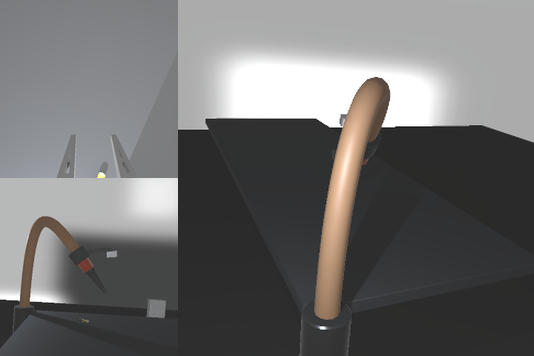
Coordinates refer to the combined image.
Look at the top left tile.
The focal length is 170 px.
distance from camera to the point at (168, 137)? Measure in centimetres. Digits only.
25.1
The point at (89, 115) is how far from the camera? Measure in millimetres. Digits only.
270
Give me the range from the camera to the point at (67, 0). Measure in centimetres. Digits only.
31.1
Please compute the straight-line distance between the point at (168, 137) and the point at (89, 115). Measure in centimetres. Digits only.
12.3
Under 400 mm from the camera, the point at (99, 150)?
yep
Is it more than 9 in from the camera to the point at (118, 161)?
nope
